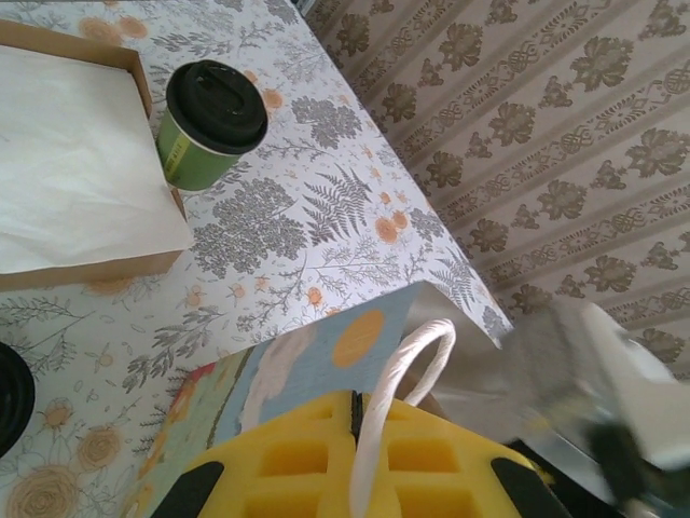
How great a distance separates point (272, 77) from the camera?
1.916 feet

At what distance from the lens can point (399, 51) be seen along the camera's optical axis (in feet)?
2.265

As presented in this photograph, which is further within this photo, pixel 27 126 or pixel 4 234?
pixel 27 126

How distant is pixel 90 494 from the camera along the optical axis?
29.9cm

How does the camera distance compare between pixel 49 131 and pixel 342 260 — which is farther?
pixel 342 260

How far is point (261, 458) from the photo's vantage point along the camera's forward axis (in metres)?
0.067

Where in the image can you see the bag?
(302, 367)

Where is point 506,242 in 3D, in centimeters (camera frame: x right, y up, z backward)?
(27.5, 3.0, -73.3)

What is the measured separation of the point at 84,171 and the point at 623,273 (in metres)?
0.716

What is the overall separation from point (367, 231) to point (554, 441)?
49.2 centimetres

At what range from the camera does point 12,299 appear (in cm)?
31.4

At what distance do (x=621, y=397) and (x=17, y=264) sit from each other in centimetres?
33.4

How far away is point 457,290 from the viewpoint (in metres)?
0.662

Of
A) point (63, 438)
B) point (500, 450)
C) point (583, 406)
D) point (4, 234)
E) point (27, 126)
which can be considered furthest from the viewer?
point (27, 126)

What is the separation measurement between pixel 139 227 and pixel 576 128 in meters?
0.579

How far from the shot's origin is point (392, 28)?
26.77 inches

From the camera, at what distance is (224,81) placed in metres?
0.359

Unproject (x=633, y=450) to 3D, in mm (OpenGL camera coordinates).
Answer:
(63, -42, -92)
